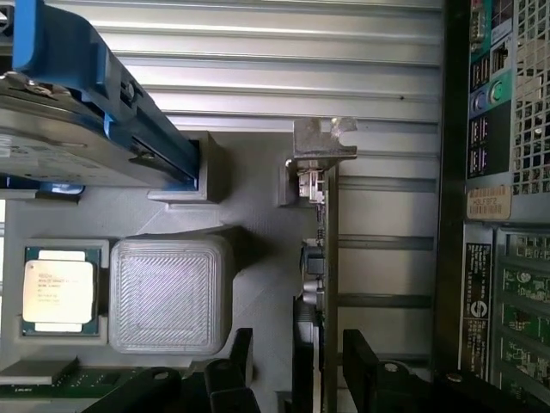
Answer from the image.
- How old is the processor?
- Can't tell from the photo
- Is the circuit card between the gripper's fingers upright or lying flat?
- The card is standing upright on its edge.
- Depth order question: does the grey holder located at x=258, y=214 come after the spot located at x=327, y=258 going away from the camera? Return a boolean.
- true
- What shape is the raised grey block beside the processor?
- Square with rounded corners
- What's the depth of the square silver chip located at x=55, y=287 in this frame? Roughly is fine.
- approx. 8in
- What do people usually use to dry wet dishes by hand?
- A tea towel
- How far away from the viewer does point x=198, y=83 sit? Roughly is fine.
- approx. 9in
